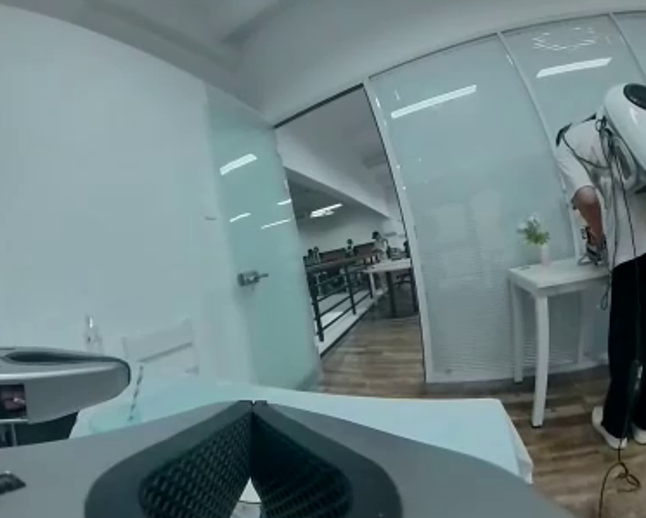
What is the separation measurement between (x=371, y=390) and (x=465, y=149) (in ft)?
5.82

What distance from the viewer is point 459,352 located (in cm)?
172.0

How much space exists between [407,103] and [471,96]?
1.437 feet

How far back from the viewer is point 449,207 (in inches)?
67.33

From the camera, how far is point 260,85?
216.6 cm

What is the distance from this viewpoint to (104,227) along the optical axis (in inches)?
32.15

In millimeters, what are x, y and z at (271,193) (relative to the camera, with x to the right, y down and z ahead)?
(-382, -506, 1941)

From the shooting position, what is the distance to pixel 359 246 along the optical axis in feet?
12.47

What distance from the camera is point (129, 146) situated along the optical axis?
95.6 cm

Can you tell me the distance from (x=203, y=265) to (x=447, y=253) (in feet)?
4.98

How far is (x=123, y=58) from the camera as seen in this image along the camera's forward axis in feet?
3.13

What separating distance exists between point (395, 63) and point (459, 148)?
2.564 feet

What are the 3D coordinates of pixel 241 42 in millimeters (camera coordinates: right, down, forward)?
(-687, -2203, 2125)

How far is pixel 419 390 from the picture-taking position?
173.9 centimetres

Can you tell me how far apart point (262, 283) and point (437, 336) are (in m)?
1.25

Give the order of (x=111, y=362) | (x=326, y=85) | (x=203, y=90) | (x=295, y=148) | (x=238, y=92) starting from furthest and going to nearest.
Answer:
(x=295, y=148) → (x=238, y=92) → (x=326, y=85) → (x=203, y=90) → (x=111, y=362)

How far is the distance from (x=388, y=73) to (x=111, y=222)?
206.4 cm

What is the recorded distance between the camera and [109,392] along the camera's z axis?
0.12 m

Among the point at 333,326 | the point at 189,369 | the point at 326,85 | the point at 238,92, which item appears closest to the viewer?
the point at 189,369

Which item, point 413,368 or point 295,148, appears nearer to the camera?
point 413,368

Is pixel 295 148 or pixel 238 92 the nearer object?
pixel 238 92

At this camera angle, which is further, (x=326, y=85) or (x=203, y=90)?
(x=326, y=85)

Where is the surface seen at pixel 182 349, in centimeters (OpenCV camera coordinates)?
(-63.6, 42.7, 105.3)
